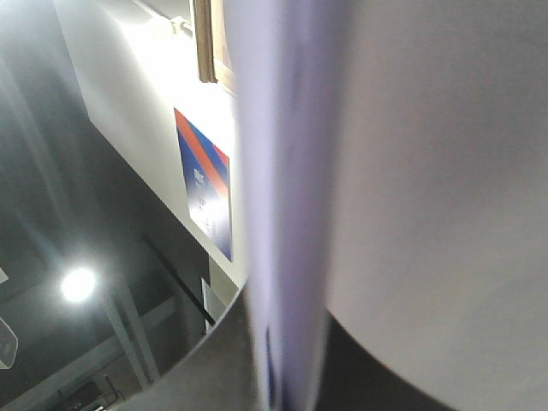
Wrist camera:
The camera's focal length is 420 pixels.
<question>the depth at the spot at (449, 366)?
(A) 12.6 inches
(B) 24.3 inches
(C) 47.0 inches</question>
<answer>B</answer>
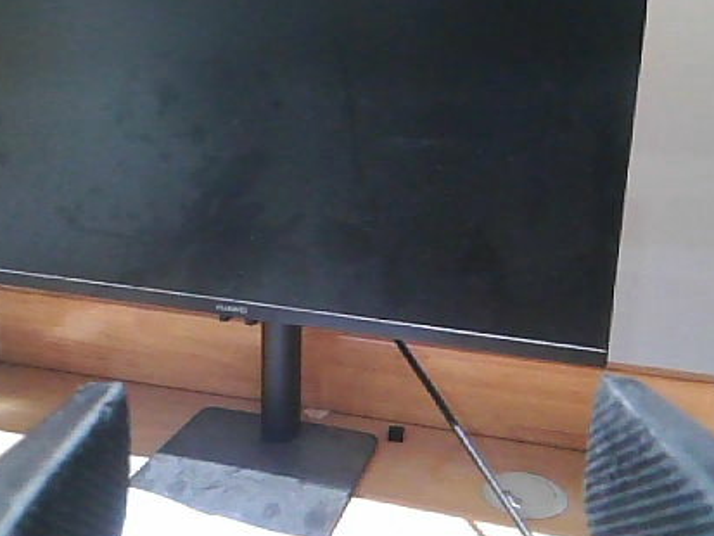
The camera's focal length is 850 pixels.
<question>the depth at the spot at (384, 403)?
(A) 15.8 inches
(B) 33.1 inches</question>
<answer>B</answer>
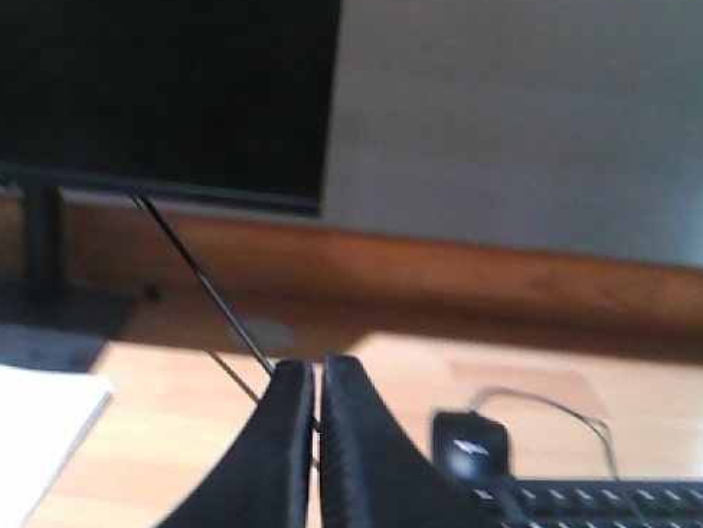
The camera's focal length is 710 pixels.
<question>the depth at the spot at (169, 348)?
(A) 9.9 inches
(B) 16.1 inches
(C) 26.4 inches</question>
<answer>C</answer>
